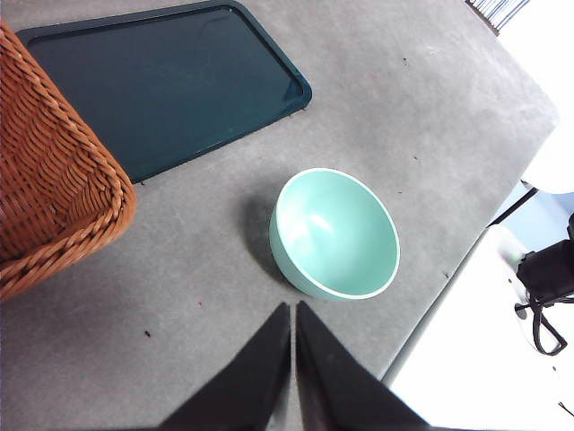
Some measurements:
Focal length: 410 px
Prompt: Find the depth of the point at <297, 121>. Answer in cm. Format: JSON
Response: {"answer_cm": 46.0}

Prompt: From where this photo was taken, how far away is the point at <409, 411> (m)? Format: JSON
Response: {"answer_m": 0.070}

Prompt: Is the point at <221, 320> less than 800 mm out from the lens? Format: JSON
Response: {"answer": true}

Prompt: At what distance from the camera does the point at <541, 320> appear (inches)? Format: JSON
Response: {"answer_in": 19.1}

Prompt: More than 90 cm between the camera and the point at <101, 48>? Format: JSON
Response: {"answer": false}

